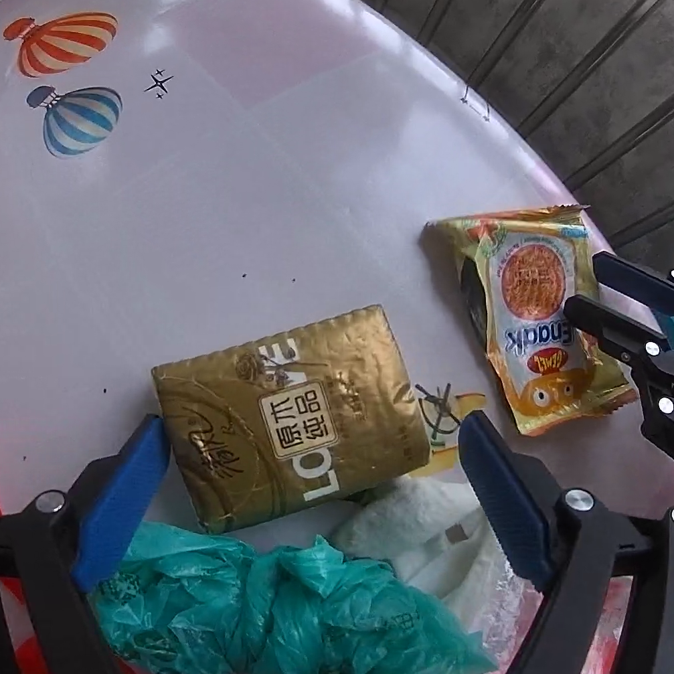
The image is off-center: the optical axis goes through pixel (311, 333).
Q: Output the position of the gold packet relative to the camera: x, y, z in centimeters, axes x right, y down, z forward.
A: (-0.7, 3.1, 11.1)
